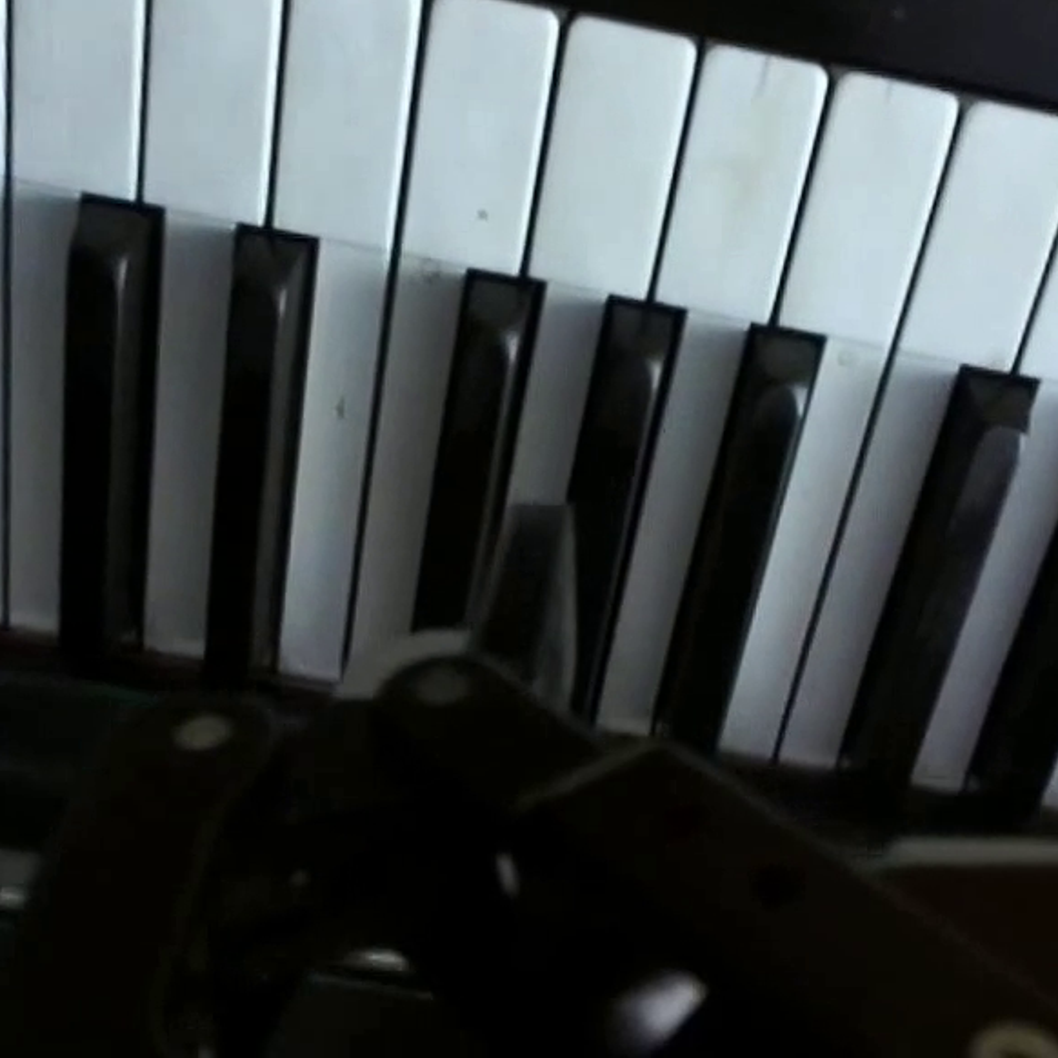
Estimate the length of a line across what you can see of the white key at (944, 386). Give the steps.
Real span ≈ 14.1 cm
Edge pixels: (827, 764), (1029, 112)
Apparent span = √((1029 - 827)² + (764 - 112)²) = 683 px
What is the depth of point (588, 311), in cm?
24.9
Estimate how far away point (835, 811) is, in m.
0.278
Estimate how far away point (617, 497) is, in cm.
25.7
